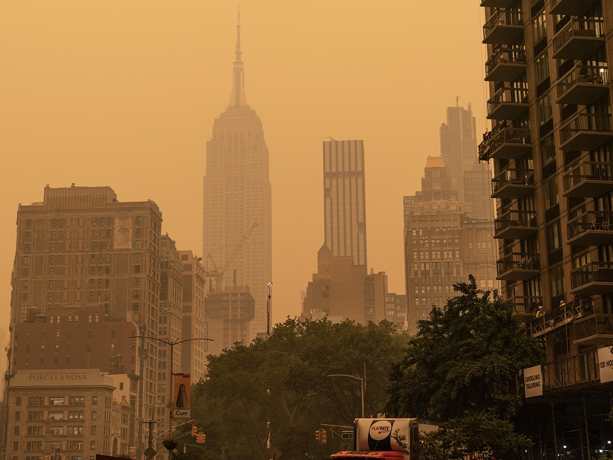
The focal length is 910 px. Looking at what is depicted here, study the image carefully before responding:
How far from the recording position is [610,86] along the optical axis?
55.0 metres

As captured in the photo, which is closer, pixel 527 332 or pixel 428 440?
pixel 428 440

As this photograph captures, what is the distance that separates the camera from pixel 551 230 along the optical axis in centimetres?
6249

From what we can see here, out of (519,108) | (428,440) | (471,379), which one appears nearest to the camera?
(428,440)

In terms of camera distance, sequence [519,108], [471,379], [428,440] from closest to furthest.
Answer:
[428,440] < [471,379] < [519,108]

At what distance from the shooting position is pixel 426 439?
42.8 m

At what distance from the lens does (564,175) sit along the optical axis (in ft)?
192

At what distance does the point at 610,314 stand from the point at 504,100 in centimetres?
2277

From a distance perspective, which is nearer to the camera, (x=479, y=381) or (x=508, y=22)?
(x=479, y=381)

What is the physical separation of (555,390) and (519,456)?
402 centimetres

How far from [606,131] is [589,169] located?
250 cm

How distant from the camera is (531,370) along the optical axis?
50962 mm

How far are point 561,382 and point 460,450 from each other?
8899 mm

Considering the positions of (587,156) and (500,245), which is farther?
(500,245)

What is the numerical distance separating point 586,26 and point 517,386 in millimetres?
23263

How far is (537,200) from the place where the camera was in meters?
64.2

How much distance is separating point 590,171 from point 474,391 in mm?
15018

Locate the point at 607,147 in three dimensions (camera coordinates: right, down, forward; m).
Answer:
(18.09, -4.95, 55.39)

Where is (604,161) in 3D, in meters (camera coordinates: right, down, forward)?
(17.87, -4.10, 55.17)

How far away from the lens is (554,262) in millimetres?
61834

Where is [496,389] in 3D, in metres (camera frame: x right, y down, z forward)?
(11.05, 9.29, 53.49)

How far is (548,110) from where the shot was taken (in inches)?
2487

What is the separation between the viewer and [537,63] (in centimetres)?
6530
